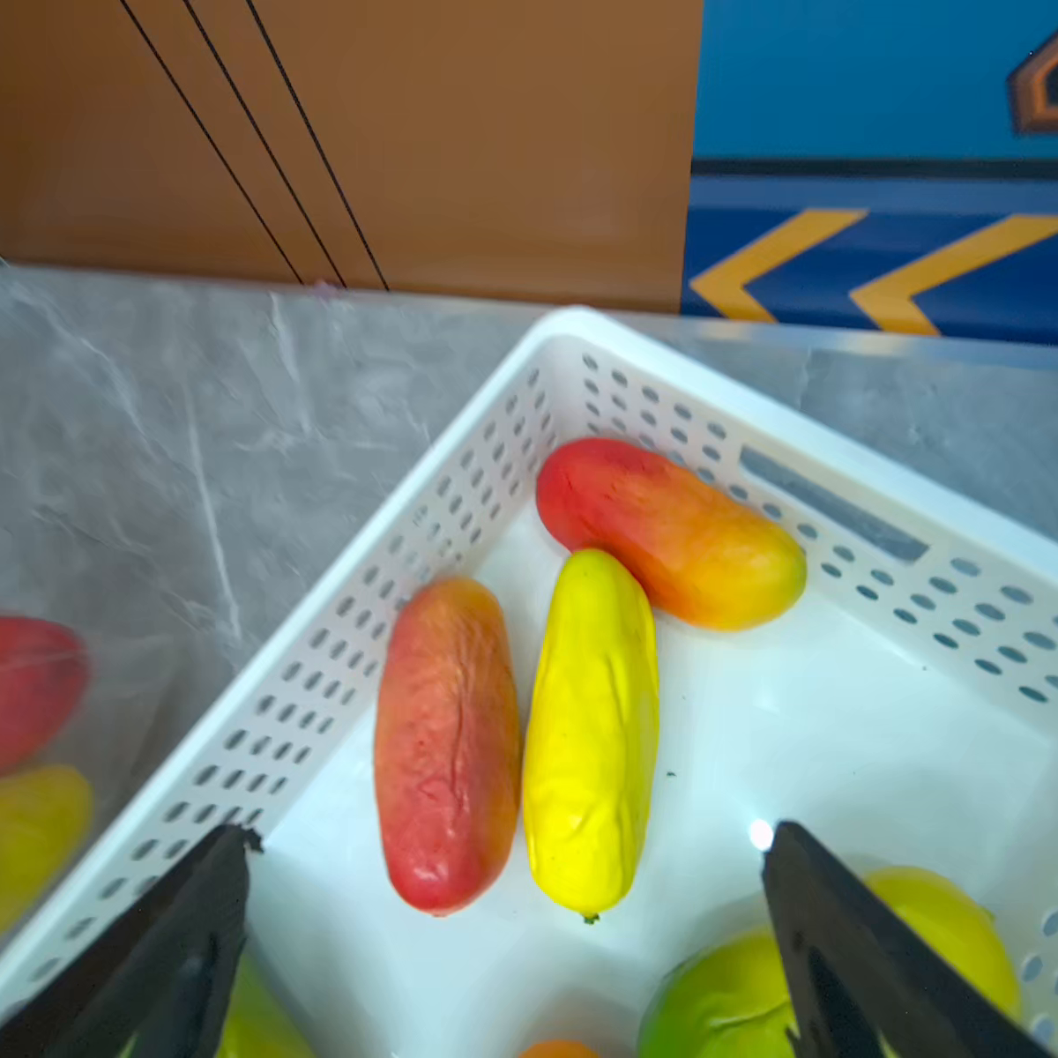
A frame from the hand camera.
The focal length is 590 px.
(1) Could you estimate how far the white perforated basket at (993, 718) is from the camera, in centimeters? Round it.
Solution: ~23 cm
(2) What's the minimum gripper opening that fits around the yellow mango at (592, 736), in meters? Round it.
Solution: ~0.05 m
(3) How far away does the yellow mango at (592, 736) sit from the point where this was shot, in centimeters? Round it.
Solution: ~21 cm
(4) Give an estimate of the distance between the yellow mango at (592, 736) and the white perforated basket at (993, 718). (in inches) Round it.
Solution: ~6 in
